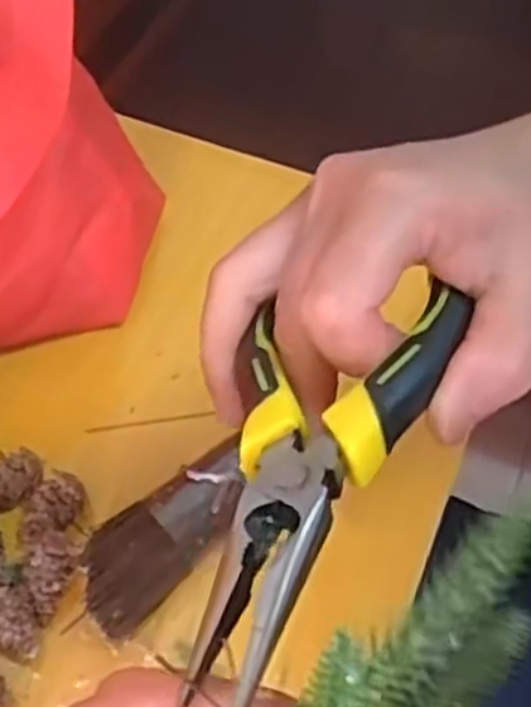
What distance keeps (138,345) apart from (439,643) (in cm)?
34.1

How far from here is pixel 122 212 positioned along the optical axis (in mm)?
466

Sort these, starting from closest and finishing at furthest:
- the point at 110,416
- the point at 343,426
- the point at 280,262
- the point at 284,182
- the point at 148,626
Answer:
the point at 343,426 → the point at 280,262 → the point at 148,626 → the point at 110,416 → the point at 284,182

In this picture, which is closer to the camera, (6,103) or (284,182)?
(6,103)

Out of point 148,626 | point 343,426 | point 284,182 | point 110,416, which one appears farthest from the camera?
point 284,182

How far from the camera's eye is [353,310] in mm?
224

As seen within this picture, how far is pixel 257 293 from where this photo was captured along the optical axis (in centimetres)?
26.8

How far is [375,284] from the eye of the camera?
22.9 cm

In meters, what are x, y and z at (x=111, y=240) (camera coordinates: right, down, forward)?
(-0.080, -0.059, 0.458)

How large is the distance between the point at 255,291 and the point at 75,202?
194 millimetres

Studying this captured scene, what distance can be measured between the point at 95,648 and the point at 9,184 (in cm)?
20.4

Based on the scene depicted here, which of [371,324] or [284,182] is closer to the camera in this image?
[371,324]

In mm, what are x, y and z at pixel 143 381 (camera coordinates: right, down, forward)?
(-65, 14, 470)

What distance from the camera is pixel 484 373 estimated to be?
0.231 metres

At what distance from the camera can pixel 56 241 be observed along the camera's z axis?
429mm

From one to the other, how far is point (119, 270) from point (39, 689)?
8.06 inches

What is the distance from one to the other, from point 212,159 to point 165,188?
40 mm

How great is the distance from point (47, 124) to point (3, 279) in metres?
0.086

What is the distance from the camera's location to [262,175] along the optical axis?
21.88 inches

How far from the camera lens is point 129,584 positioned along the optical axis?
385 mm

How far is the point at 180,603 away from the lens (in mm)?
404

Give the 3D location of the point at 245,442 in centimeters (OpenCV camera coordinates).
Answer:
(-0.5, 2.1, 21.9)

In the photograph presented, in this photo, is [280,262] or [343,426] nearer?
[343,426]
